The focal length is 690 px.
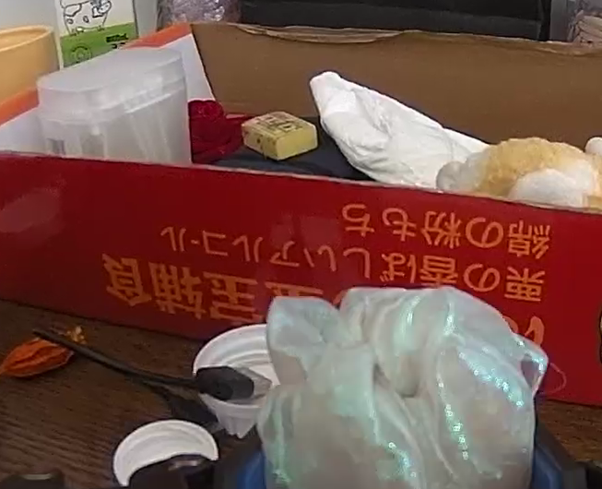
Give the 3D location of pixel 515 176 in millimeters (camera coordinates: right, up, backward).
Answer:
(66, 21, -205)

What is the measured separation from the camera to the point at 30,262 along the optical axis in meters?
0.258

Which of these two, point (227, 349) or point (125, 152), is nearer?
point (227, 349)

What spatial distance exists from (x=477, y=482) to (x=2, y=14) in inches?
36.60

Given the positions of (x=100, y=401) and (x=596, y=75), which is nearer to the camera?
(x=100, y=401)

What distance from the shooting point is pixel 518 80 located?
0.376 m

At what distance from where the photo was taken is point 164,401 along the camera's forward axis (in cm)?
21.9

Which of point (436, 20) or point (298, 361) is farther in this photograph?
point (436, 20)

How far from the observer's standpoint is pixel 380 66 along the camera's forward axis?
0.402 metres

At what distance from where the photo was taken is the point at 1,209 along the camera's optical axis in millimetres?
250

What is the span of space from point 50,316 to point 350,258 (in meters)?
0.136

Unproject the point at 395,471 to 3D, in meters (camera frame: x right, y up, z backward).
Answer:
(0.014, -0.036, -0.105)

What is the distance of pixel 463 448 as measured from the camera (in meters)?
0.107

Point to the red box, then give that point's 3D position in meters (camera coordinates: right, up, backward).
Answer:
(399,266), at (0.029, -0.006, -0.199)

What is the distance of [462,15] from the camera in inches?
19.65

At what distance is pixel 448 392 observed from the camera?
0.110m

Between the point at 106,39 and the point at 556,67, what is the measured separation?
40.7 centimetres

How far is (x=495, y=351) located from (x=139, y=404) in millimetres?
139
